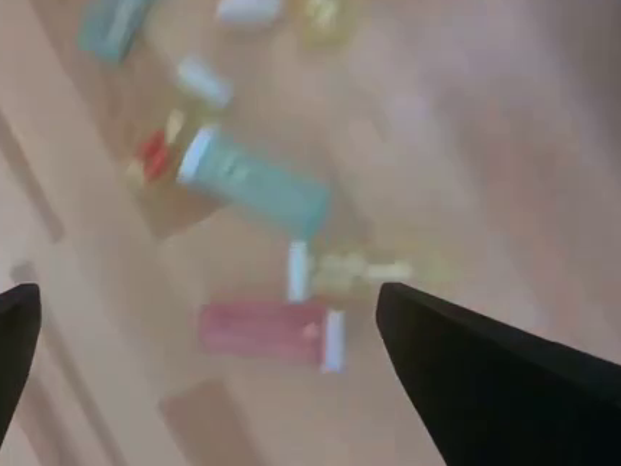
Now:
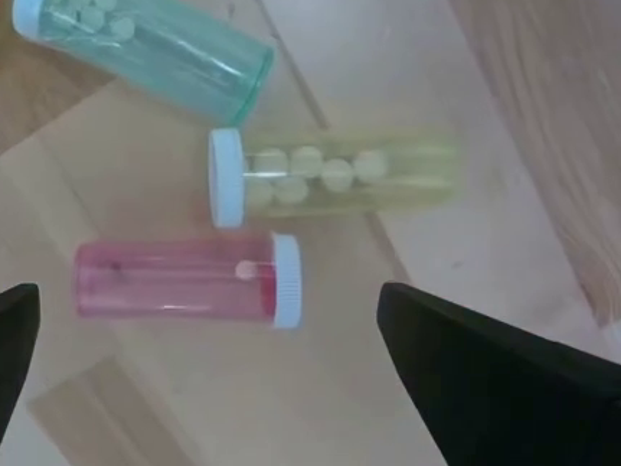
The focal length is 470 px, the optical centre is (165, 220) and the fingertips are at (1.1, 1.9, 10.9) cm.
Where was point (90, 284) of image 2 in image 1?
[207, 328]
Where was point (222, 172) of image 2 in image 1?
[294, 268]
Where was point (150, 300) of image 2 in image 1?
[245, 345]
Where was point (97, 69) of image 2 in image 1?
[222, 193]
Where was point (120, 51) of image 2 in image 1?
[236, 187]
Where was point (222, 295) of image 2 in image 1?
[291, 345]
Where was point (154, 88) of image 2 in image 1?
[256, 210]
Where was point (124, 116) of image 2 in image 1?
[237, 223]
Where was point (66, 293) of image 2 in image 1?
[192, 334]
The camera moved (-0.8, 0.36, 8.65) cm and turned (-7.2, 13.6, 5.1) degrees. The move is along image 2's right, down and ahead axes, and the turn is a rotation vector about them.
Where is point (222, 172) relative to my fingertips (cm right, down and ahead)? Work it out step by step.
Match in image 1: (294, 268)
Lens distortion: small
Corrected for the turn = (294, 268) rotated by (7.2, -13.6, -5.1) degrees = (180, 202)
Parallax in x = 180 - 222 = -42 px
Pixels from centre = 180 - 165 = 15 px
Depth = (focal length * move right - pixels from centre * move ahead) / parallax = (470 * (-0.8) - 15 * 8.65) / (-42) = (-376 - 129.75) / (-42) = -505.75 / (-42) = 12.0 cm
Right of the camera = (x - centre x) * depth / focal length = (222 - 165) * 12.0 / 470 = 1.5 cm
Down from the camera = (y - centre y) * depth / focal length = (172 - 220) * 12.0 / 470 = -1.2 cm
Offset = (right, down, depth) - fingertips = (1.5, -1.2, 12.0) - (1.1, 1.9, 10.9) = (0.4, -3.1, 1.1) cm
Between the fingers? no
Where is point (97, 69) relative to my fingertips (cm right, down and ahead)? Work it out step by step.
Match in image 1: (222, 193)
Lens distortion: small
Corrected for the turn = (222, 193) rotated by (7.2, -13.6, -5.1) degrees = (105, 133)
Parallax in y = 133 - 69 = 64 px
Pixels from centre = 133 - 220 = -87 px
Depth = (focal length * move down - pixels from centre * move ahead) / parallax = (470 * 0.36 - (-87) * 8.65) / 64 = (169.2 - (-752.55)) / 64 = 921.75 / 64 = 14.4 cm
Right of the camera = (x - centre x) * depth / focal length = (97 - 165) * 14.4 / 470 = -2.1 cm
Down from the camera = (y - centre y) * depth / focal length = (69 - 220) * 14.4 / 470 = -4.6 cm
Offset = (right, down, depth) - fingertips = (-2.1, -4.6, 14.4) - (1.1, 1.9, 10.9) = (-3.2, -6.5, 3.5) cm
Between the fingers? no
